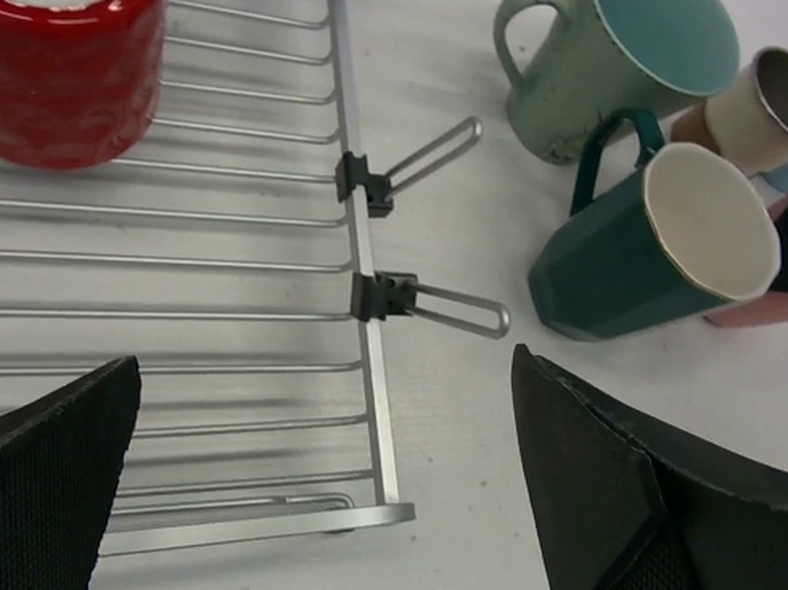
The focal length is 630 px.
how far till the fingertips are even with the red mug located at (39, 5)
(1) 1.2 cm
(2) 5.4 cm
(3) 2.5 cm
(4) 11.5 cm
(4) 11.5 cm
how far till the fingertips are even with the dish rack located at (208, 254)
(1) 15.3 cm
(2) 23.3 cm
(1) 15.3 cm
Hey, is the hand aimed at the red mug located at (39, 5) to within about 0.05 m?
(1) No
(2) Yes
(1) No
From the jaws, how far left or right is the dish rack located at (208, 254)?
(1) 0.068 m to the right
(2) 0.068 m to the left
(2) 0.068 m to the left
